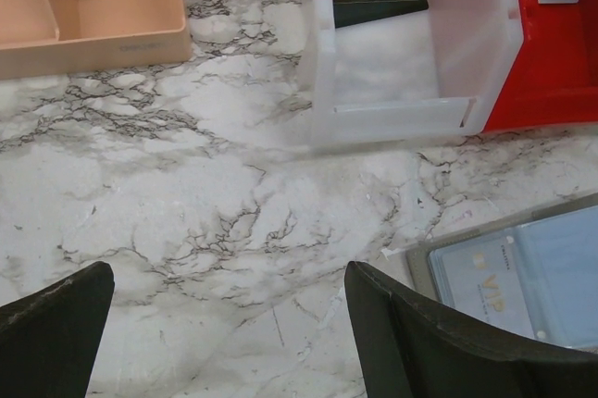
From the camera's view, the hand is located, with respect to the silvery-white credit card near (473, 266), on the left.
In image terms, the vertical direction the white bin near (467, 25) must move to reach the silvery-white credit card near (473, 266) is down.
Horizontal side of the fingertips where the white bin near (467, 25) appears: right
